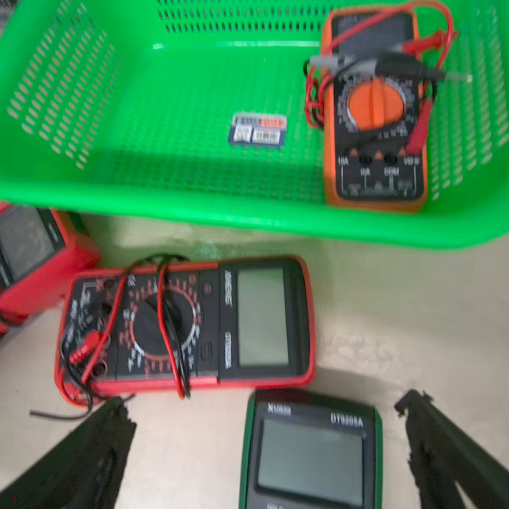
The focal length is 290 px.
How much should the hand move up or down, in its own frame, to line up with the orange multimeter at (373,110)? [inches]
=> 3.2 inches up.
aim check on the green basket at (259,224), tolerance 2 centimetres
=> No
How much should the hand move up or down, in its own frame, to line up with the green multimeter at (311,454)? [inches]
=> 3.9 inches down.
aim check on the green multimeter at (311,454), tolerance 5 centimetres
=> No
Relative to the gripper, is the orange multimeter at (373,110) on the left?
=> No
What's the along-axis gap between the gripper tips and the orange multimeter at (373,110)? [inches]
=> 7.1 inches.
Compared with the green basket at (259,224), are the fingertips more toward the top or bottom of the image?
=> Bottom.
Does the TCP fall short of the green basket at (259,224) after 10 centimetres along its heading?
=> No
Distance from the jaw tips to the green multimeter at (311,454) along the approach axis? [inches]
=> Roughly 1.8 inches.
